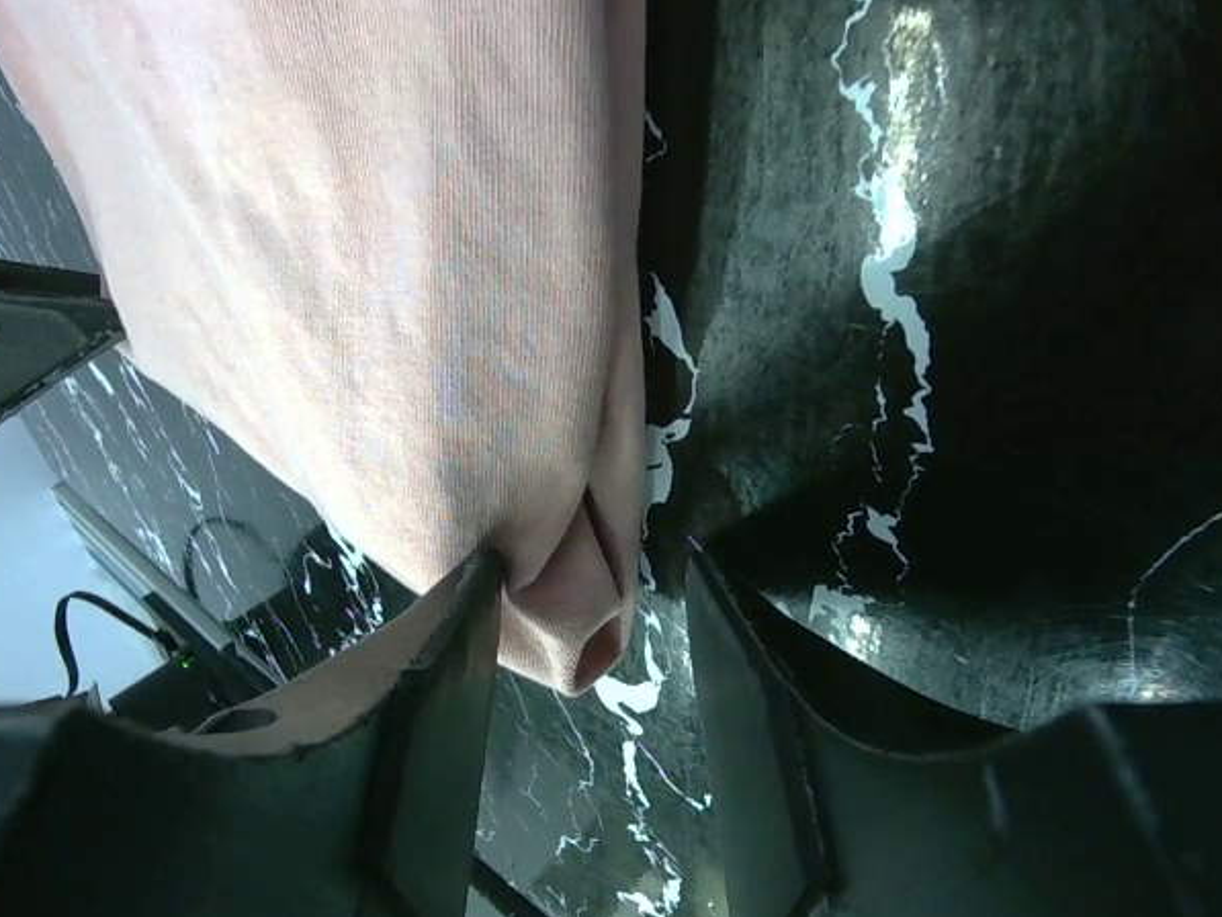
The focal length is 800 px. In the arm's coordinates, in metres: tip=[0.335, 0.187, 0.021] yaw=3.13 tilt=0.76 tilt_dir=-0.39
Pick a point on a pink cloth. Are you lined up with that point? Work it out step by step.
Pink cloth: pixel (351, 177)
Going straight down, the gripper lands at: (592, 567)
Offset right in the image ≈ -0.033 m
Offset up in the image ≈ 0.069 m
Image right, in the arm's axes = (cos(yaw), sin(yaw)) = (cos(3.13), sin(3.13)) = (-1.000, 0.012)
Image up, in the arm's axes = (-sin(yaw), cos(yaw)) = (-0.012, -1.000)
Move = offset right * image right + offset up * image up = -0.033 * (-1.000, 0.012) + 0.069 * (-0.012, -1.000) = (0.032, -0.069) m
Goal = tip + move = (0.335, 0.187) + (0.032, -0.069) = (0.367, 0.118) m
Distance to move = sqrt(0.032^2 + (-0.069)^2) = 0.076 m
Lined up (within 0.02 m)? 0.076 >= 0.02, so no
